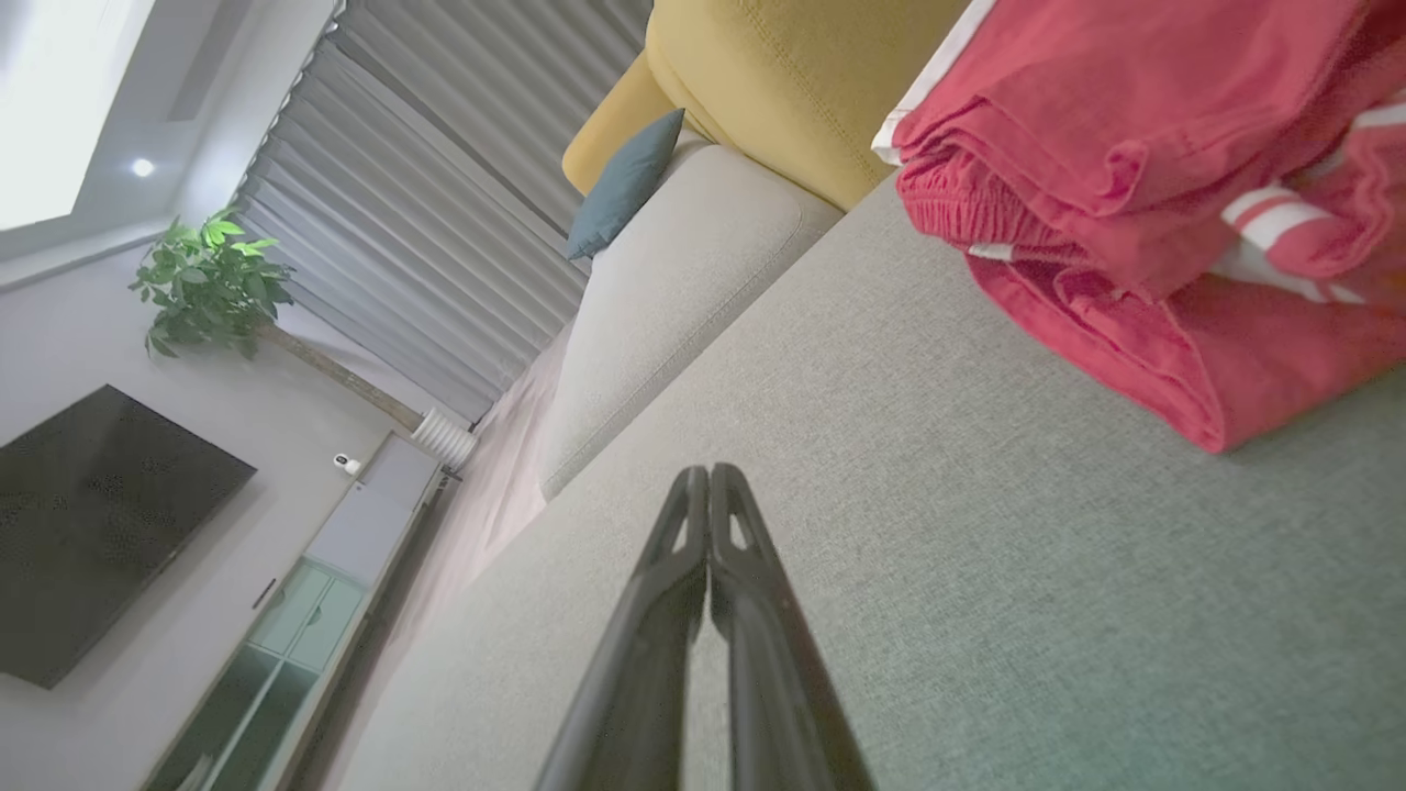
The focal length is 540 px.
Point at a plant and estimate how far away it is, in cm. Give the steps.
Pixel: (209, 280)
Opposite edges: (163, 355), (247, 238)
Size in the image = sqrt((247 - 163)^2 + (355 - 238)^2) = 144 px
Physical size: about 78.0 cm
Depth = focal length * physical size / size in the image = 540 * 78.0 / 144 = 292.5 cm
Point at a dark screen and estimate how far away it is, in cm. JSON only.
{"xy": [100, 527], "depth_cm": 200.0}
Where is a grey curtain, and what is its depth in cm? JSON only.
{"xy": [439, 198], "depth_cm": 346.2}
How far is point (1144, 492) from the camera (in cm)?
15.3
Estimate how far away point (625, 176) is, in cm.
166.0
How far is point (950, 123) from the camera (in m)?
0.177
